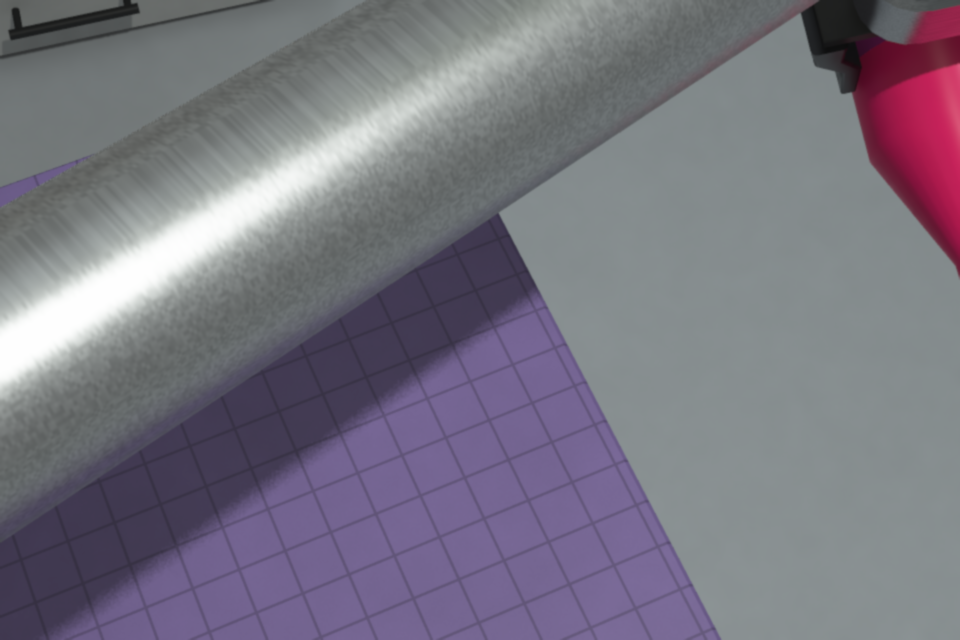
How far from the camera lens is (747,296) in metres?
1.75

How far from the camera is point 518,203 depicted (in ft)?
5.91

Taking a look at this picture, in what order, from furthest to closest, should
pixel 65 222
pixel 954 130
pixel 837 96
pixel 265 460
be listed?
pixel 837 96, pixel 265 460, pixel 954 130, pixel 65 222

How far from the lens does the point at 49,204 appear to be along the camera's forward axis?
1.094 ft

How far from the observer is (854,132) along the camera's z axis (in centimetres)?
184.0

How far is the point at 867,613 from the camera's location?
1.60 m

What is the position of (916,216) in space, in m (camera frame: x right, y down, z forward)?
(0.174, -0.041, 0.719)

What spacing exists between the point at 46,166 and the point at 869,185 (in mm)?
830

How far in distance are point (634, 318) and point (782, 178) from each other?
0.730 ft

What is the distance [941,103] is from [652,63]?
1.087 feet

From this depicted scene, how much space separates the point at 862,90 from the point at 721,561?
95.6cm

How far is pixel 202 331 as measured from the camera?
33.4cm

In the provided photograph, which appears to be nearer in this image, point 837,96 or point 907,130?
point 907,130

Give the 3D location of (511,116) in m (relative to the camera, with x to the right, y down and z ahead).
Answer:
(0.006, -0.042, 0.368)

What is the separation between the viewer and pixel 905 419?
1688mm

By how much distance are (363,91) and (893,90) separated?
1.302ft

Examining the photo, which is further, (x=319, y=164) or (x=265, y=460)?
(x=265, y=460)

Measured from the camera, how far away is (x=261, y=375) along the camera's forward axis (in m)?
0.77

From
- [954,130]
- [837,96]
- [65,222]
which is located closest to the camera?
[65,222]

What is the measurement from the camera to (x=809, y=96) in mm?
1861

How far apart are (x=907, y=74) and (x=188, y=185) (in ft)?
1.41

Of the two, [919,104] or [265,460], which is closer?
[919,104]

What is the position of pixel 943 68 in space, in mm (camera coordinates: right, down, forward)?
(178, -96, 692)
